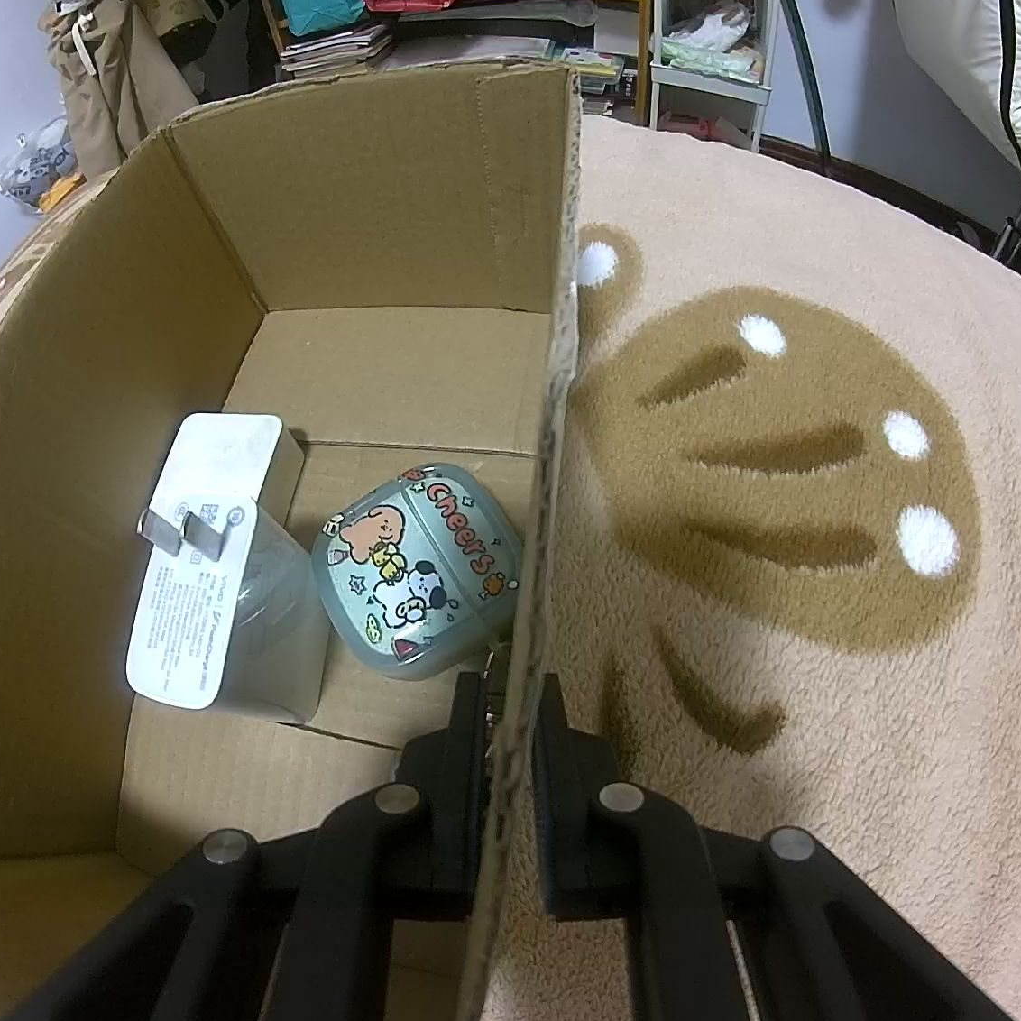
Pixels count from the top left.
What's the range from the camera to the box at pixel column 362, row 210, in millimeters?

168 millimeters

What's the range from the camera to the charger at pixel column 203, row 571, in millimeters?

114 millimeters

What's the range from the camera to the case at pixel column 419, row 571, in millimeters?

148 millimeters

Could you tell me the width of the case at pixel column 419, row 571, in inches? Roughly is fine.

2 inches

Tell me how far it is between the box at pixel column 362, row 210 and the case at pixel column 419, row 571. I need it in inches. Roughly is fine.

5 inches

